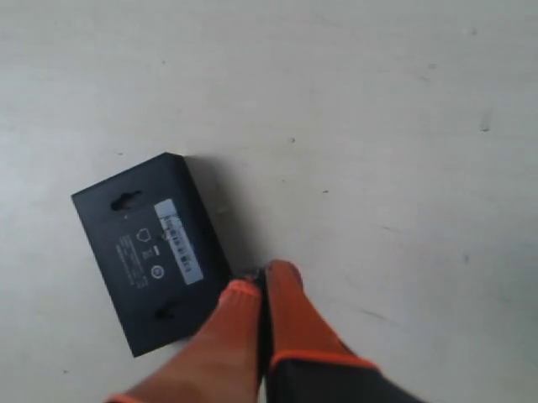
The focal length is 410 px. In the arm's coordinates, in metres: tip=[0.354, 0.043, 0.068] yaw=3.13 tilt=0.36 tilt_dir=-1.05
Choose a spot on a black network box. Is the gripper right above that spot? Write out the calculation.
Black network box: pixel (163, 264)
Spot straight below the gripper: (295, 240)
Gap right in the picture ≈ -0.059 m
Gap up in the picture ≈ -0.010 m
Picture right, in the arm's axes = (cos(yaw), sin(yaw)) = (cos(3.13), sin(3.13)) = (-1.000, 0.012)
Picture up, in the arm's axes = (-sin(yaw), cos(yaw)) = (-0.012, -1.000)
Move = gap right · picture right + gap up · picture up = -0.059 · (-1.000, 0.012) + (-0.010) · (-0.012, -1.000) = (0.059, 0.009) m
Goal = tip + move = (0.354, 0.043) + (0.059, 0.009) = (0.413, 0.052) m
Length of the move = √(0.059² + 0.009²) = 0.060 m
Lined up (within 0.02 m)? 0.060 ≥ 0.02, so no
